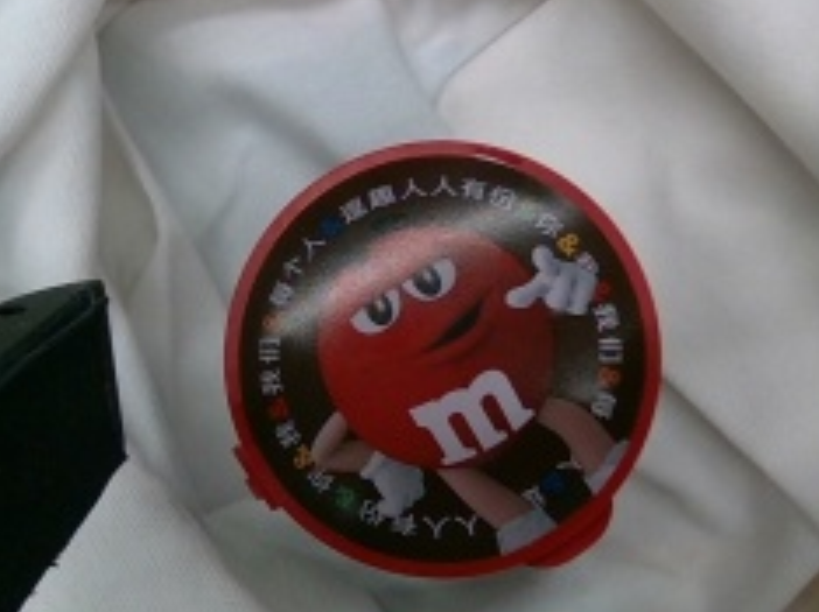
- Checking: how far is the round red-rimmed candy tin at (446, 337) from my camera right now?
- about 4.3 in
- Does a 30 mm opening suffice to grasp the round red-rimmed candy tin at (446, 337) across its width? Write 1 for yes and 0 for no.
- 0
